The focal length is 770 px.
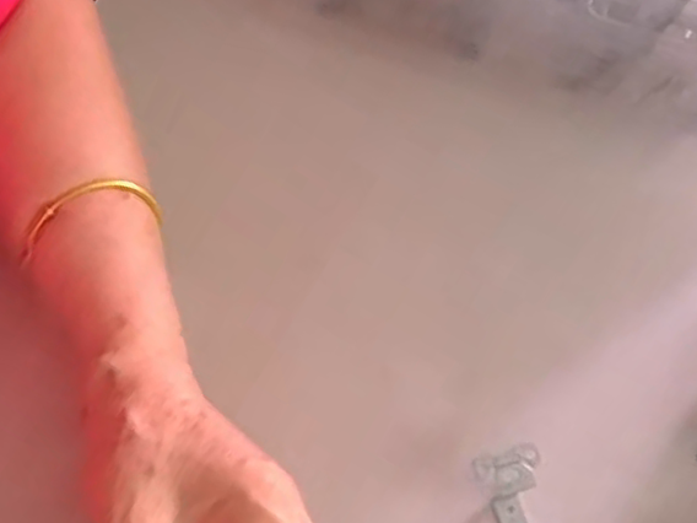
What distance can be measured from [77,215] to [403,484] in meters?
0.199

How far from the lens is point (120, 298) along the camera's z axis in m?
0.324

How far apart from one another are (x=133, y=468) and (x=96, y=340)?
6.6 centimetres

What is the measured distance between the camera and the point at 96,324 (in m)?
0.325

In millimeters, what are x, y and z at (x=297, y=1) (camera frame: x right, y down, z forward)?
(-33, -163, 488)

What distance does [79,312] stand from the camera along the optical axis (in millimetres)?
334

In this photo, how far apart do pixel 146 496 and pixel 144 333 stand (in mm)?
72

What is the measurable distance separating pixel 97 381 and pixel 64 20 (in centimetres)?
17.6

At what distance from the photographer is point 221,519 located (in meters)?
0.281

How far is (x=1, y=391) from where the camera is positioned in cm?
35.8

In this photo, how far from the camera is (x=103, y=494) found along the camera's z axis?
28.2 centimetres

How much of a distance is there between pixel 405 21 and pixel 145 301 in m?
0.241

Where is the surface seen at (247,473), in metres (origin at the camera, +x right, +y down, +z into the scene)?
(-0.039, 0.080, 0.286)

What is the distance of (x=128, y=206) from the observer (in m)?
0.350

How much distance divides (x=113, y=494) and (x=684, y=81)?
37.8cm

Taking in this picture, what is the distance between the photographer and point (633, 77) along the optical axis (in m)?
0.464

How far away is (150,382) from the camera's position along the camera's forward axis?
305mm

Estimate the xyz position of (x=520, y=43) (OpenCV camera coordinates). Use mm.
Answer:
(98, -124, 453)
